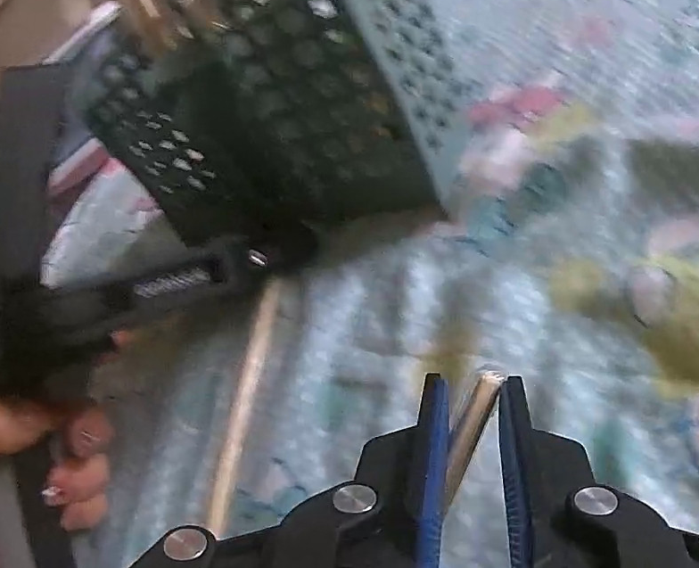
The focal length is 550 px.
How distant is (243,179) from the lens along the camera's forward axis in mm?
261

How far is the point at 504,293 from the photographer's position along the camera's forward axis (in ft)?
0.606

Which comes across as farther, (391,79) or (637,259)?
(391,79)

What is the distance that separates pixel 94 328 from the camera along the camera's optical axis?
0.177 meters

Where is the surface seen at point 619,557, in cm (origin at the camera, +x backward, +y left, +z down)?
(-5.9, -3.3, 3.7)

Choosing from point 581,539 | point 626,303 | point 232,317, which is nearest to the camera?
point 581,539

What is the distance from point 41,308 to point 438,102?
0.181 meters

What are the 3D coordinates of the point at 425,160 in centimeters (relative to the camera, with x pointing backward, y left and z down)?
(-21.1, -2.9, -4.9)

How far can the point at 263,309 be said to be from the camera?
0.242 metres

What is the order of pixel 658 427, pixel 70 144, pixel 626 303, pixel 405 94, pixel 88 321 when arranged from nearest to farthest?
pixel 658 427
pixel 626 303
pixel 88 321
pixel 405 94
pixel 70 144

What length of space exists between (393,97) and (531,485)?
0.495ft

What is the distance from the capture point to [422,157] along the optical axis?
0.210 metres

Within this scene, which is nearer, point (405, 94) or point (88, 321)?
point (88, 321)

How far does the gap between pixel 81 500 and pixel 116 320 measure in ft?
0.310

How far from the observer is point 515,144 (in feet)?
0.735

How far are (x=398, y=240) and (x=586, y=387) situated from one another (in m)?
0.107

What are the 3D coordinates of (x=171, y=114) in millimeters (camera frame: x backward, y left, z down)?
(-237, 85, -76)

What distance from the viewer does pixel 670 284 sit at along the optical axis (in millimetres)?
151

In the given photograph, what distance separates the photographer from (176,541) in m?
0.073

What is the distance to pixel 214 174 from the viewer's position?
26.5 cm

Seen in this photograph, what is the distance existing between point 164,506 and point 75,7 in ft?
2.661

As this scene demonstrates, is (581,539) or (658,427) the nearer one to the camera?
(581,539)

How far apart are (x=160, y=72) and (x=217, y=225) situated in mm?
95
